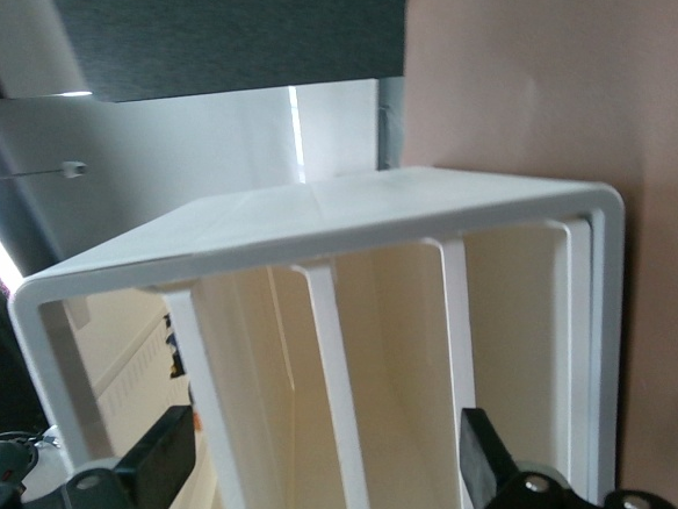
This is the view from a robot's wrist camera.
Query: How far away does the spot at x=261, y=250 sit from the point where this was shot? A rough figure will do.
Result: 0.21 meters.
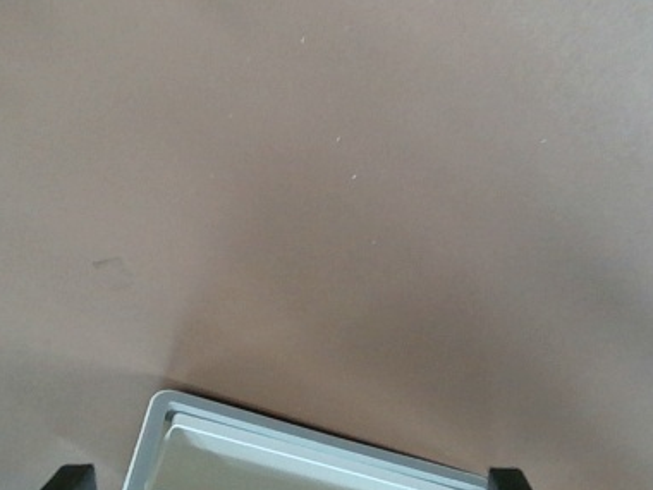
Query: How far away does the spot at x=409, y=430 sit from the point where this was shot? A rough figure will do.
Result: 0.51 meters.
